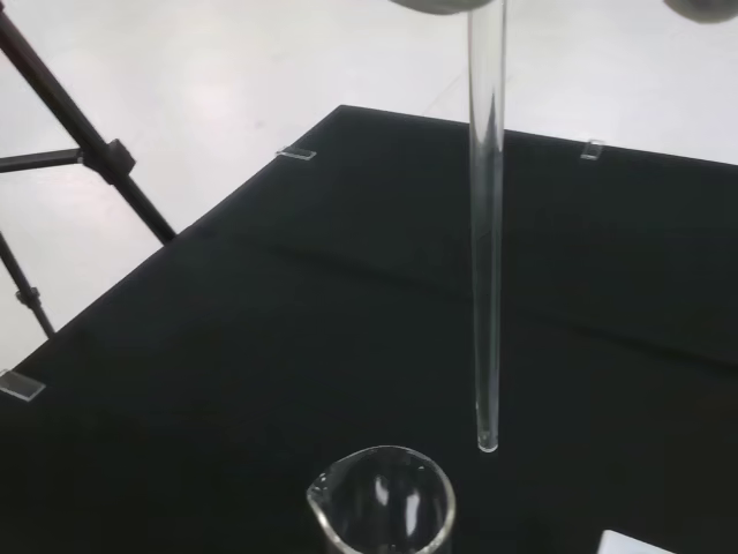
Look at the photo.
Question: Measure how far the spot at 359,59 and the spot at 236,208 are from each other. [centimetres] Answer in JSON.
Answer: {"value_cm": 247}

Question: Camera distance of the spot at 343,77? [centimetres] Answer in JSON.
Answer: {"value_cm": 293}

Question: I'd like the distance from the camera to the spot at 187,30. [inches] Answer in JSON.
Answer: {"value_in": 135}

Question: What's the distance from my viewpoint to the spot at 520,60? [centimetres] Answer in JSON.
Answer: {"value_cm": 298}

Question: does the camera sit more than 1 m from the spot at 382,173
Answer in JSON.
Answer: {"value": false}

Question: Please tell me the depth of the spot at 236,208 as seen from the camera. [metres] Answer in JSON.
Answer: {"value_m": 0.76}

